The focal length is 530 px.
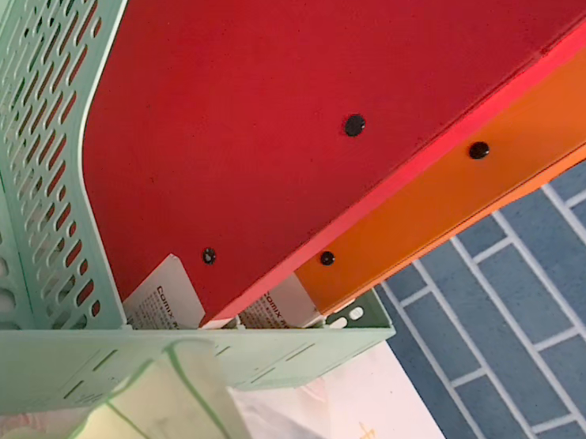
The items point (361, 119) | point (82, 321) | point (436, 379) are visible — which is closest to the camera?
point (361, 119)

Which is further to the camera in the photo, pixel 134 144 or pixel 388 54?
pixel 134 144

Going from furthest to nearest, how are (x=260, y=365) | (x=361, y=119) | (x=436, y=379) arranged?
(x=436, y=379)
(x=260, y=365)
(x=361, y=119)

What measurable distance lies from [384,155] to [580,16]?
0.065 meters

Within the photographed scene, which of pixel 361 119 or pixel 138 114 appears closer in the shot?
pixel 361 119

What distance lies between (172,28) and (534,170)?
195 millimetres

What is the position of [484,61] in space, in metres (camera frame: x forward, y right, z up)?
(0.230, 0.059, 0.049)

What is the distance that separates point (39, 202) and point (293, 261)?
16.5 centimetres

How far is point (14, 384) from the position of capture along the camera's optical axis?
9.15 inches

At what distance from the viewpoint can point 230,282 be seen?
284 mm

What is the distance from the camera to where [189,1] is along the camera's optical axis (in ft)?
0.988

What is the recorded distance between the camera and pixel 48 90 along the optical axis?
1.033 ft

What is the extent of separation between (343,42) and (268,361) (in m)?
0.202

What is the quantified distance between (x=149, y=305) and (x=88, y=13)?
16.1 centimetres

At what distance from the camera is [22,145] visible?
1.097ft

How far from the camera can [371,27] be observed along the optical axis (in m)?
0.250

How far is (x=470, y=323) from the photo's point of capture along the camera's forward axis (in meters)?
0.653

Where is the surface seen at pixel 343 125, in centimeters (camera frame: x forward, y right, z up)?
(25.5, 1.7, 3.6)

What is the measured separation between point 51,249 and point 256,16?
163mm

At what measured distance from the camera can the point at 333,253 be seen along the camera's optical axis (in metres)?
0.363

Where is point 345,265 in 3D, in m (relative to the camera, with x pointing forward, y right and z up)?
(0.362, 0.027, -0.029)

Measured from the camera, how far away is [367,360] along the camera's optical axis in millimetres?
578

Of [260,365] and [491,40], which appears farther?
[260,365]
